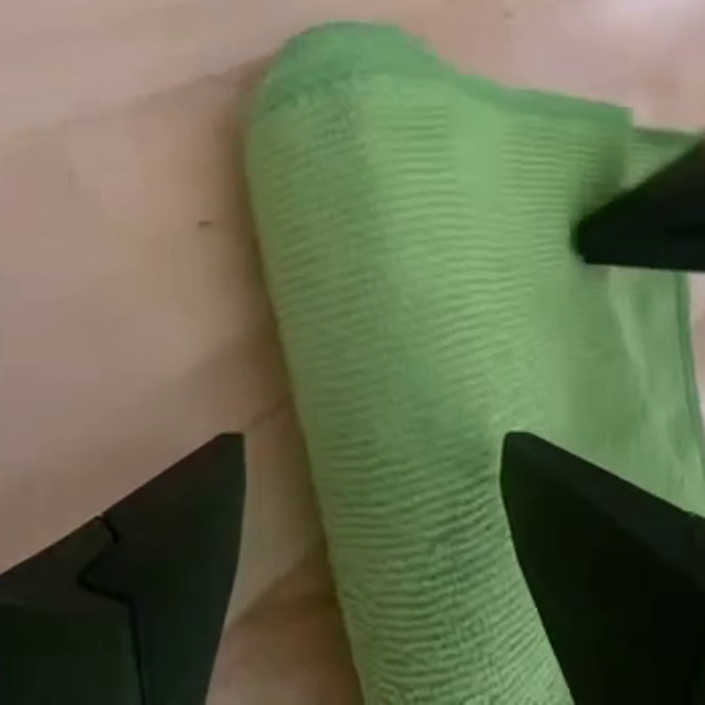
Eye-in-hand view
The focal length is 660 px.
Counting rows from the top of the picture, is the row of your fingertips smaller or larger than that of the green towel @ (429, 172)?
larger
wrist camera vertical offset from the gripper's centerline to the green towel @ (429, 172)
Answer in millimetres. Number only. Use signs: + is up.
43
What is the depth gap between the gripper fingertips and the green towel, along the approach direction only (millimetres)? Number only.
31
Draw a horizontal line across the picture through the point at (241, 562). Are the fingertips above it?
yes
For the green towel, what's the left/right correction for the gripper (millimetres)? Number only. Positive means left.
-10
